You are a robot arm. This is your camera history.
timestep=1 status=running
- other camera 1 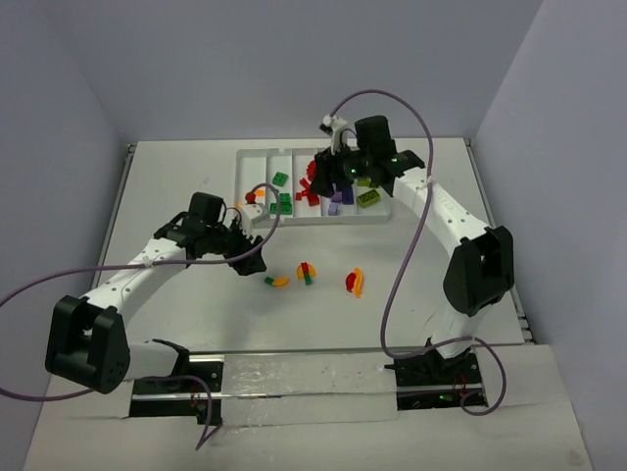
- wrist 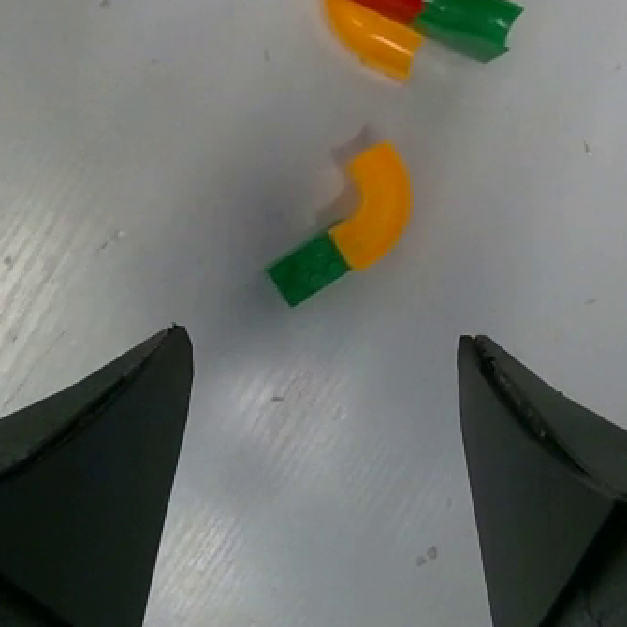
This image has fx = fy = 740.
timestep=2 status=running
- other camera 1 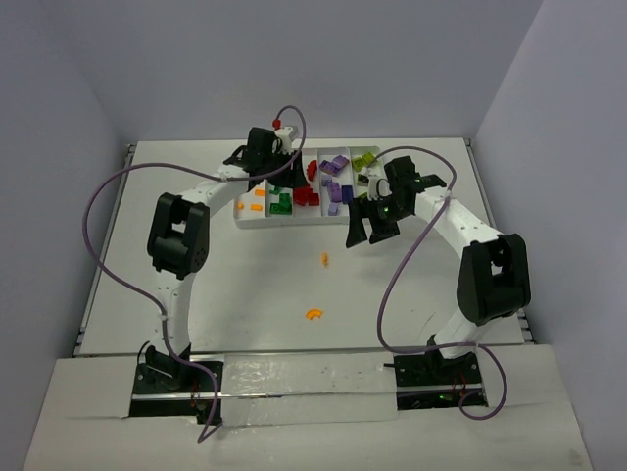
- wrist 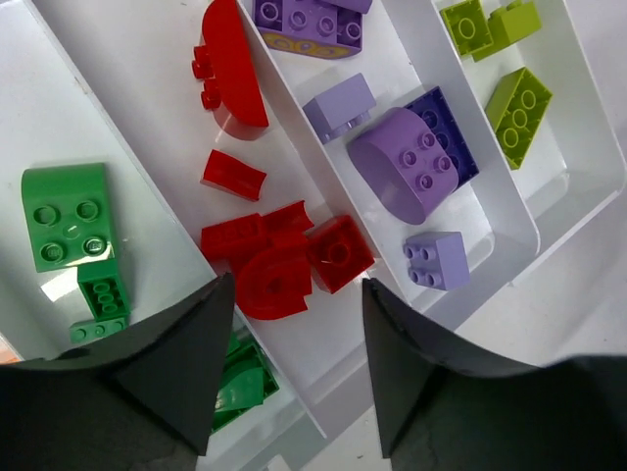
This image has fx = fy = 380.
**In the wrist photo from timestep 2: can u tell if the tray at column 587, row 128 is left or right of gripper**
Right

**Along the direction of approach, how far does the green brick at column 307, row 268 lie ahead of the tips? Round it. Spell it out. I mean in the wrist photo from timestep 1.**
Seven centimetres

